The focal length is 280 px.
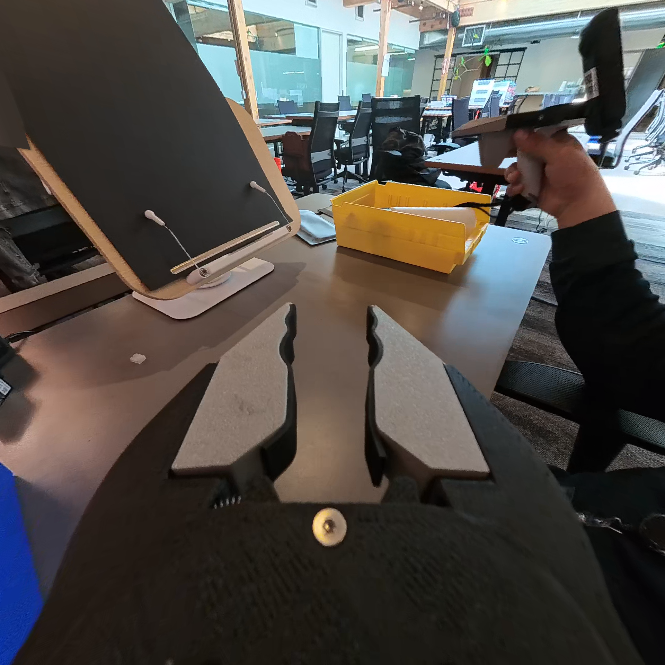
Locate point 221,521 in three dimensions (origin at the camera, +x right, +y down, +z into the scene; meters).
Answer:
(-0.020, 0.034, 0.050)

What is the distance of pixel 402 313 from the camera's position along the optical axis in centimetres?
45.0

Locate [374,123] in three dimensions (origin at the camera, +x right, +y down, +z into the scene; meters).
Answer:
(0.316, -1.583, 2.112)

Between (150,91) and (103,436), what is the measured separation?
43.8cm

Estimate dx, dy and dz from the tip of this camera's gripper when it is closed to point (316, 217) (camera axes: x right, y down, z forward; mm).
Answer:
(-43, -302, 617)

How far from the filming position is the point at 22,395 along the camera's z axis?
0.33m

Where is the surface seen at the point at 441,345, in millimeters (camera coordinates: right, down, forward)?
(153, 19, 391)

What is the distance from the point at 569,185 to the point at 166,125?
544 millimetres

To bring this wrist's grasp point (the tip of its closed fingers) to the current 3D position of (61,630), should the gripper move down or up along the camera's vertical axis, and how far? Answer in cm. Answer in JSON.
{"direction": "down", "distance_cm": 5.9}

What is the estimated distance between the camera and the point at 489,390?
329mm

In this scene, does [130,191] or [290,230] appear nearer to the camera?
[130,191]

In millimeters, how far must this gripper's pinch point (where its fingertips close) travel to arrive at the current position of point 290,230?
393

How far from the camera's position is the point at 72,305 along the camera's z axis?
0.48 m

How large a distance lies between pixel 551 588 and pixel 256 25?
7.56m

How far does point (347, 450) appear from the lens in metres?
0.28

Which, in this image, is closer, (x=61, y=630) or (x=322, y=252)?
(x=61, y=630)

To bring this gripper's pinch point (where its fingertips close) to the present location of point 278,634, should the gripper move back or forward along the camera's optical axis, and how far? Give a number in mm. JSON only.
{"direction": "back", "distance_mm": 114}

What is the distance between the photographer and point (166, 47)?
1.320 feet

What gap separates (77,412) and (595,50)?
2.348 ft

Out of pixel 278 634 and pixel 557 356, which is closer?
pixel 278 634

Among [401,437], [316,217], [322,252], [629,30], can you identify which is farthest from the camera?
[629,30]

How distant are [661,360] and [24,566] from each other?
2.091ft

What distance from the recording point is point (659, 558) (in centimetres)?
20.2

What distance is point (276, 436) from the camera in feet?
0.23

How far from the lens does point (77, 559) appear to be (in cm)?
4.9

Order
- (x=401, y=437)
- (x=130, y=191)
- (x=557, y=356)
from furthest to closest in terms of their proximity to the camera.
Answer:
(x=557, y=356) → (x=130, y=191) → (x=401, y=437)

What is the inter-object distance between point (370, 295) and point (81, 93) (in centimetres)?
44.2
